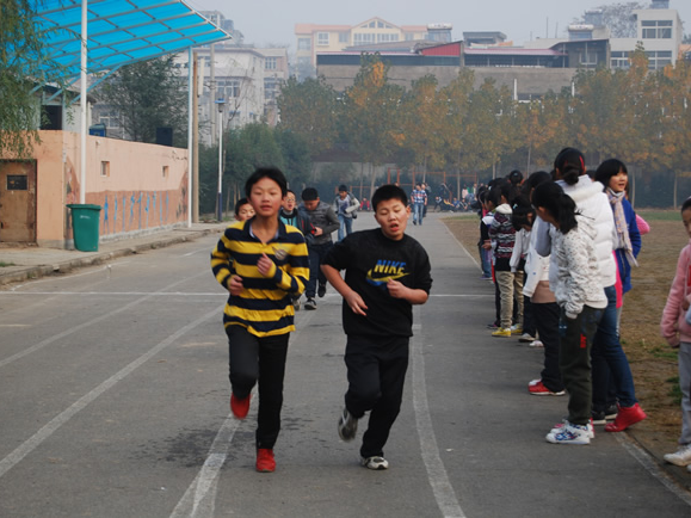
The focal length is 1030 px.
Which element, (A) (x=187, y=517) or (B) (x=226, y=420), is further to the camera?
(B) (x=226, y=420)

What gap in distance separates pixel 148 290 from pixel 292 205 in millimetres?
4122

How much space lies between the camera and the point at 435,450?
22.3ft

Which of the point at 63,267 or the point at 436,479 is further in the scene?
the point at 63,267

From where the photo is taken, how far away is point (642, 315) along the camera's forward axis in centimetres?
1433

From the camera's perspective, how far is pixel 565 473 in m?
6.27

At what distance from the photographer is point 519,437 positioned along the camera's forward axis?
721 centimetres

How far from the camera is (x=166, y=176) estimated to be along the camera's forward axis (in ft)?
129

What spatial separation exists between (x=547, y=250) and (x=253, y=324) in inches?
94.3

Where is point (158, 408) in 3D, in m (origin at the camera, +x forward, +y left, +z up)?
(7.93, 1.45, -1.16)

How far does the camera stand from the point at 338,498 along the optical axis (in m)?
5.67

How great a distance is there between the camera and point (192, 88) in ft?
136

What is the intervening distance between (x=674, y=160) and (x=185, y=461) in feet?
239

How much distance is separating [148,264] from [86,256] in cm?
158

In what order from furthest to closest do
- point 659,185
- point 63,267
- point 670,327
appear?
point 659,185, point 63,267, point 670,327

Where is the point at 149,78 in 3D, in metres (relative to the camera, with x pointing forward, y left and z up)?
(53.46, 10.18, 9.40)

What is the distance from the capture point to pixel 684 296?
6.28 m

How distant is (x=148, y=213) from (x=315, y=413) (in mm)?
29052

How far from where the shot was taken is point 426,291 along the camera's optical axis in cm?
607

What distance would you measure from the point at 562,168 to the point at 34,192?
21027 mm

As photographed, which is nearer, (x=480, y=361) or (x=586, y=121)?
(x=480, y=361)

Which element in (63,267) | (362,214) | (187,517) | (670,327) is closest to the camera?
(187,517)

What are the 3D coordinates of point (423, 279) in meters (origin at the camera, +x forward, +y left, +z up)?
(6.12, -0.46, -0.12)
